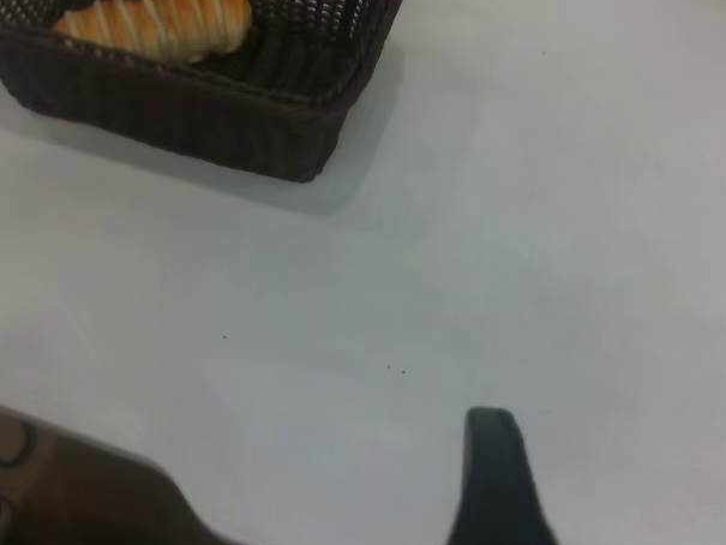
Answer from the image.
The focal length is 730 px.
spatial distance the bread located at [162, 22] to the point at [285, 295] - 22.2 centimetres
the point at [504, 93] depth - 60.1 centimetres
depth to the bread located at [162, 22] - 53.3 centimetres
measured distance the basket located at [184, 111] to the point at [184, 160] - 7.5 centimetres
farther object (the point at [493, 175] | the basket located at [184, 111]) - the point at [493, 175]
the point at [149, 136] range from camera - 52.9 centimetres
distance camera to the point at [184, 160] - 54.3 centimetres
